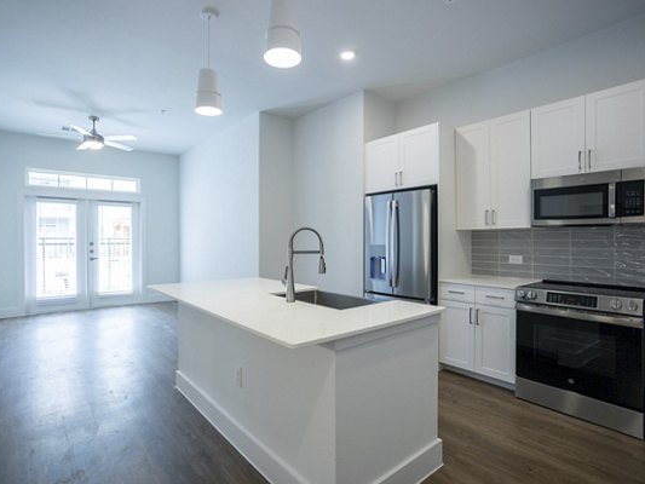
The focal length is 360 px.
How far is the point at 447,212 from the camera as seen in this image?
353cm

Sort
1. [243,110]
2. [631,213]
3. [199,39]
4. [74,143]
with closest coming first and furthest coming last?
[631,213]
[199,39]
[243,110]
[74,143]

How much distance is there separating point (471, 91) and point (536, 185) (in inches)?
55.2

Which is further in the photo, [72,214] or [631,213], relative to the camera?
[72,214]

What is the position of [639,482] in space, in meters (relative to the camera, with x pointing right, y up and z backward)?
(1.67, -1.26, -1.94)

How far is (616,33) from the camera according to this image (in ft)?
9.71

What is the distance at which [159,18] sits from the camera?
9.12 feet

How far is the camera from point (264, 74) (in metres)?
3.77

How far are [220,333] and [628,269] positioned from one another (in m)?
3.17

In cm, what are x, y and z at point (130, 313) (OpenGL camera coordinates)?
(-329, -123, -603)

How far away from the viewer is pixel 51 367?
11.7ft

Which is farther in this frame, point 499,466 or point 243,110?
point 243,110

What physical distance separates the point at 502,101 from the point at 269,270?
3375mm

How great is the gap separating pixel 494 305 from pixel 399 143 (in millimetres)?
1816

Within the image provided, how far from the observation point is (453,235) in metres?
3.62

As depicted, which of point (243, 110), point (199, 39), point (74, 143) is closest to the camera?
point (199, 39)

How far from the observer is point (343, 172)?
14.4 feet

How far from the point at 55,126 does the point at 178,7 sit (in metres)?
4.13

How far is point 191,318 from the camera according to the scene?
9.38ft

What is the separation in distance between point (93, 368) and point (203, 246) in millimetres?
3087

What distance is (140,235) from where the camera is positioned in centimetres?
700

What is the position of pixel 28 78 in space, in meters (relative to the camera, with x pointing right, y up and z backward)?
(-3.16, 1.76, -3.77)

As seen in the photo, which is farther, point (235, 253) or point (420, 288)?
point (235, 253)
